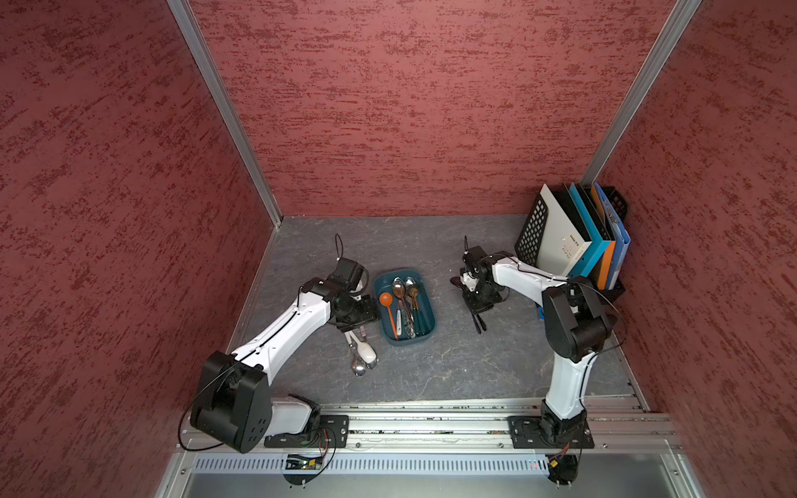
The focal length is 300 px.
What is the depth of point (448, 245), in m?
1.155
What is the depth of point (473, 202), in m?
1.208
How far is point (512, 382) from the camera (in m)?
0.838
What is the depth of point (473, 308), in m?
0.855
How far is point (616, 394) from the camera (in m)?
0.825
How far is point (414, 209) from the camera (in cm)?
123.2
